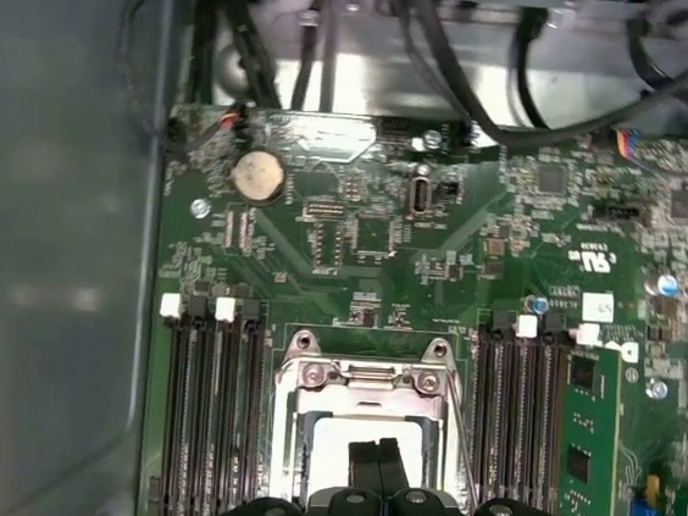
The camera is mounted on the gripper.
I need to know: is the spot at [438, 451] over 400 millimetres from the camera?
no
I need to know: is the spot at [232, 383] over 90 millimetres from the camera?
yes
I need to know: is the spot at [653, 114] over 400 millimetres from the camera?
no
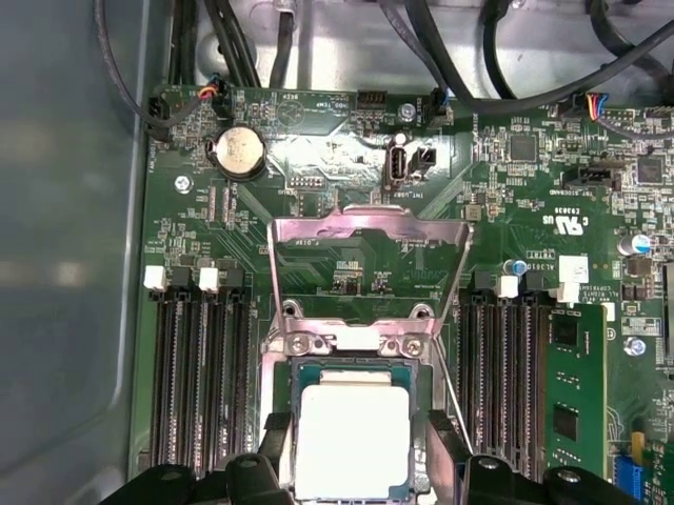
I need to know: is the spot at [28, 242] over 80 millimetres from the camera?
yes
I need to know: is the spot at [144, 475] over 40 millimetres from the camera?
yes
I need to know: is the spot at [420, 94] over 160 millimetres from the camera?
yes
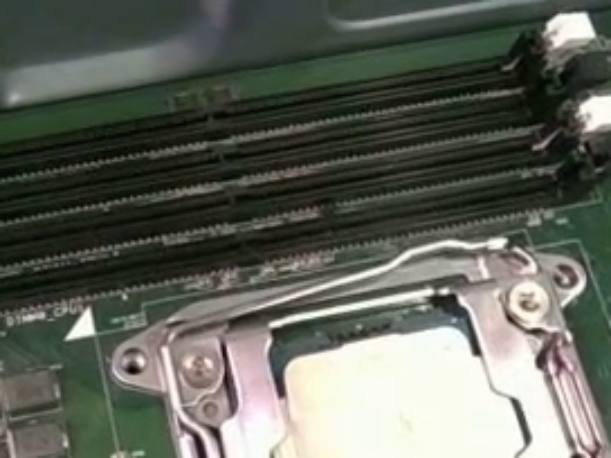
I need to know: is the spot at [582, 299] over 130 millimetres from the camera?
yes
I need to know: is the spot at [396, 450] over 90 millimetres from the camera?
yes
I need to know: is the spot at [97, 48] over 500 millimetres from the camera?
no
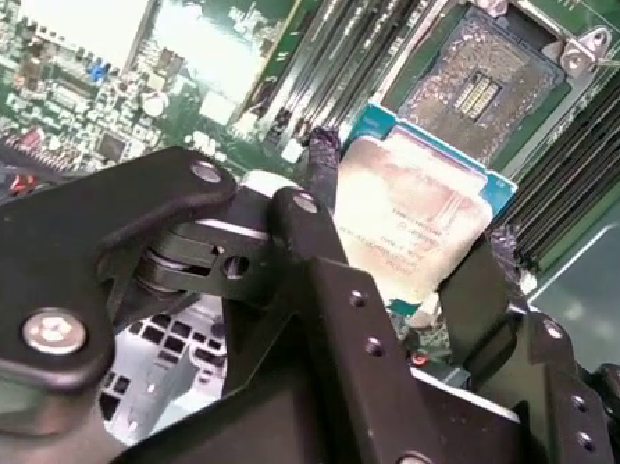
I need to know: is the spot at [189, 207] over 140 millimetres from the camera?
no
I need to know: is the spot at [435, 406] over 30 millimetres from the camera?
yes
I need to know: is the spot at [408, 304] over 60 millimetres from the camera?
yes
